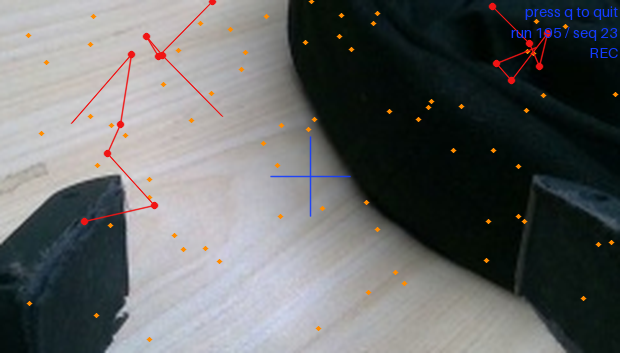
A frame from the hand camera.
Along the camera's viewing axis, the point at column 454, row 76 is 16.4 centimeters out.
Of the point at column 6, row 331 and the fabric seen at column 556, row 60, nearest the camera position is the point at column 6, row 331.
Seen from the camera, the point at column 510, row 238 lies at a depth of 16.9 centimeters.
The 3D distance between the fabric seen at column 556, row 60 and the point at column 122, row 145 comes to 15.5 centimeters.
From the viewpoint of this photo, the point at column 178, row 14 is 25.8 centimeters away.
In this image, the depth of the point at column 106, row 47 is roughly 23.4 centimeters.
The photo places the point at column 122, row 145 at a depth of 20.0 centimeters.
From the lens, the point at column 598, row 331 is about 8.5 centimeters away.
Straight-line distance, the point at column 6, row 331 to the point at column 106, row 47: 19.3 centimeters.
